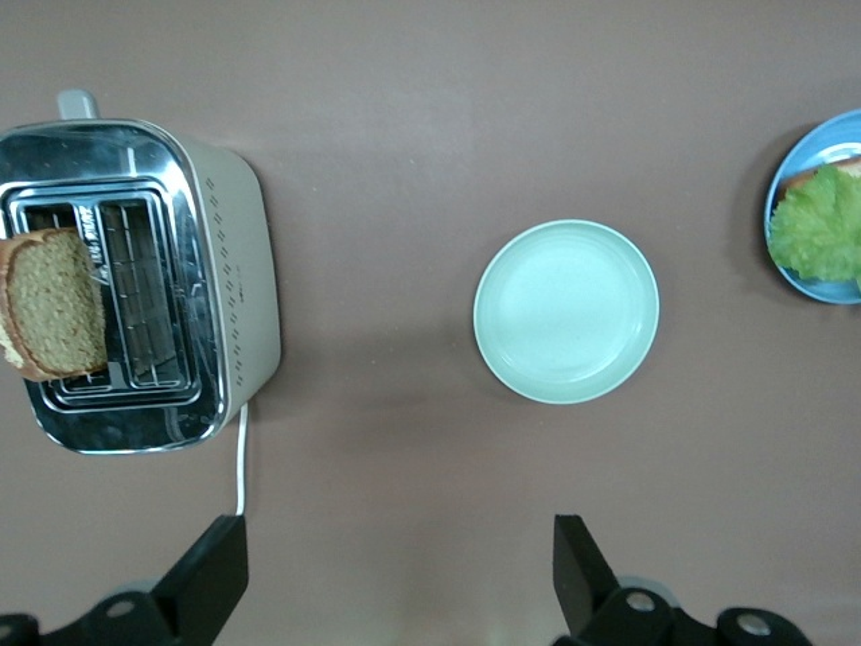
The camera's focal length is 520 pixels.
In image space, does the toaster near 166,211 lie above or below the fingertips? Above.
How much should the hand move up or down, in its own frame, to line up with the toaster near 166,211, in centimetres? 12.7 cm up.
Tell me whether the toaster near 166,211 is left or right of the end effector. Left.
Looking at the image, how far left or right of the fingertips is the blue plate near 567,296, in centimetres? 15.3 cm right.
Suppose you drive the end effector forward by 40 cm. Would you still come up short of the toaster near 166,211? No.
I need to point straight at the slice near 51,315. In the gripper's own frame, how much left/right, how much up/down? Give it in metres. 0.259 m left, 0.054 m up.
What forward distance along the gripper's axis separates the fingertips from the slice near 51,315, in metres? 0.203 m.
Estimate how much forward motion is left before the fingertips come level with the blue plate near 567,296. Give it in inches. 16.2 in.
